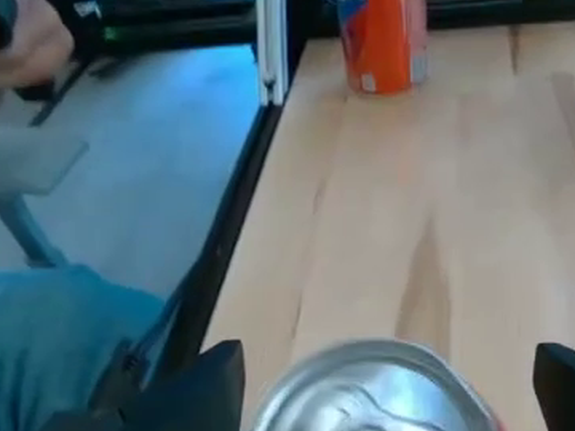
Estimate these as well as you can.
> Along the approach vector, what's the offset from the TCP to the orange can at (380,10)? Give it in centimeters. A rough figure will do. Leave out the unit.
30
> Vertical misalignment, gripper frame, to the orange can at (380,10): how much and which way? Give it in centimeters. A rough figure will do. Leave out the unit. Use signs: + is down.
-10
